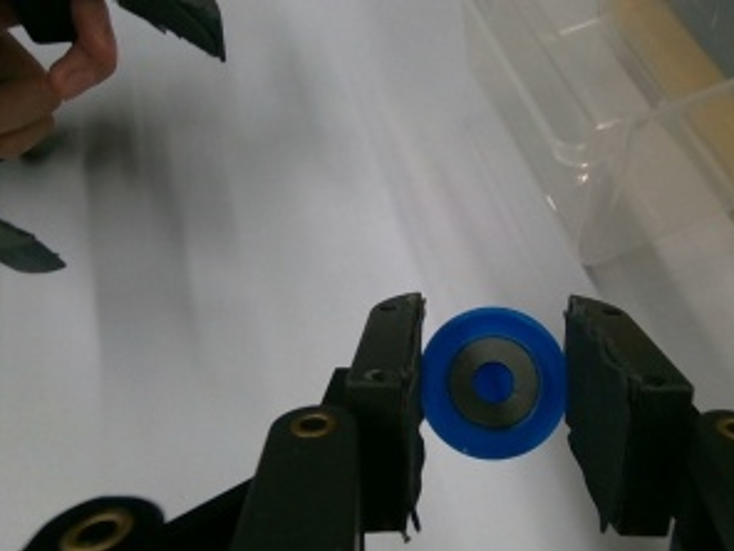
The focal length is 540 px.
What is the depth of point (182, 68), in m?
0.292
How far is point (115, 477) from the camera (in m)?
0.205
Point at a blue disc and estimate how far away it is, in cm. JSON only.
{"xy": [494, 361], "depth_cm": 8.5}
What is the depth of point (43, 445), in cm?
21.1
